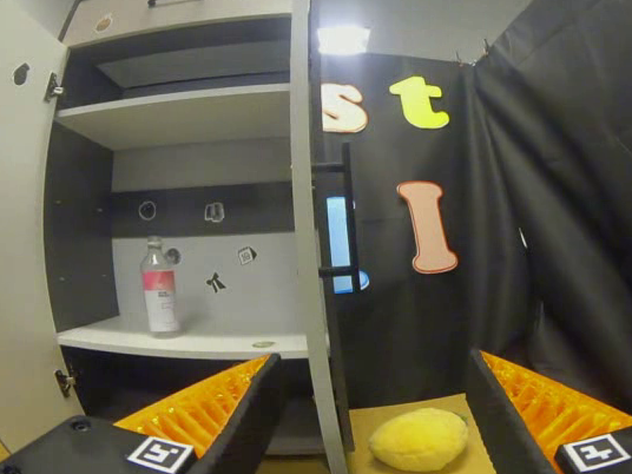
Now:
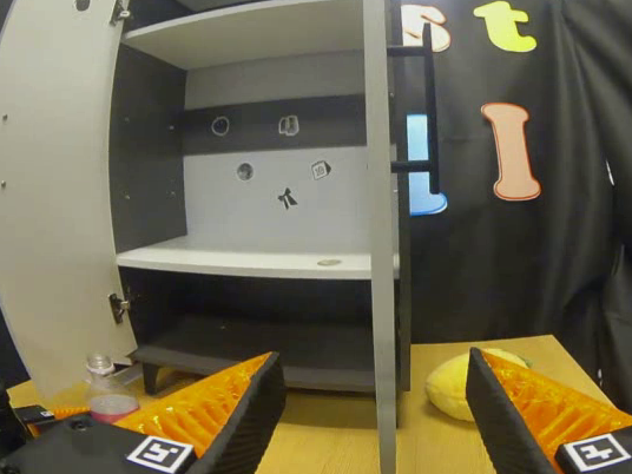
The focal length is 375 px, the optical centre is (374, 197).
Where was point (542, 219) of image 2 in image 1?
[462, 288]
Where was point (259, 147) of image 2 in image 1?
[186, 233]
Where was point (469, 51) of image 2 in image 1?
[385, 130]
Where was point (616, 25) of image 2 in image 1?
[524, 95]
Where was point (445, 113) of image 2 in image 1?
[361, 196]
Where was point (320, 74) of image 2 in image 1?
[244, 162]
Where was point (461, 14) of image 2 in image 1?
[378, 92]
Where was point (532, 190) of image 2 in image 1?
[449, 262]
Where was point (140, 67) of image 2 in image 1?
[71, 147]
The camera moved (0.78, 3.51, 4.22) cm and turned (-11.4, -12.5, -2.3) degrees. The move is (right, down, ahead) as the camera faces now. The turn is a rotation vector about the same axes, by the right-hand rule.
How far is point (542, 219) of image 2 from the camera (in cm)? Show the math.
Same point in image 1: (462, 288)
Lens distortion: too large to triangulate
Estimated depth ≈ 96.5 cm
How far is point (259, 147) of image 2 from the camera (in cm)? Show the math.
Same point in image 1: (186, 233)
Lens distortion: too large to triangulate
Estimated depth ≈ 75.7 cm
